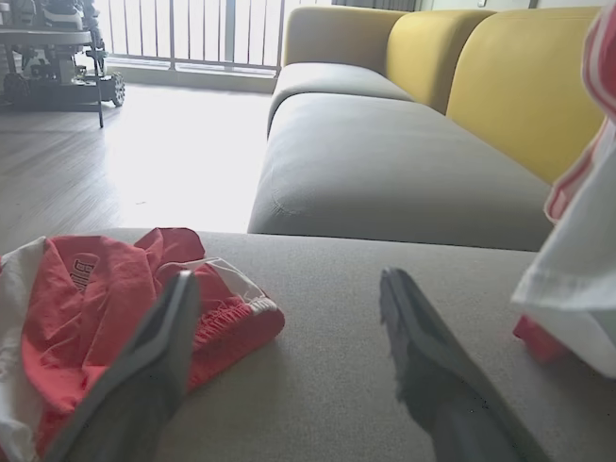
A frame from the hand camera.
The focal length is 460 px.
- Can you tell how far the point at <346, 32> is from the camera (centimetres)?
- 257.3 cm
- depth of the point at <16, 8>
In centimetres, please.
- 254.5 cm
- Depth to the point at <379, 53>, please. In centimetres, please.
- 256.8 cm
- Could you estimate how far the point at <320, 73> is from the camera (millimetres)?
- 2038 mm
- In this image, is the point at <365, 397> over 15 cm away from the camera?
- Yes
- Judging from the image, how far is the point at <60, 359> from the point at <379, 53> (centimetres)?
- 257.4 cm
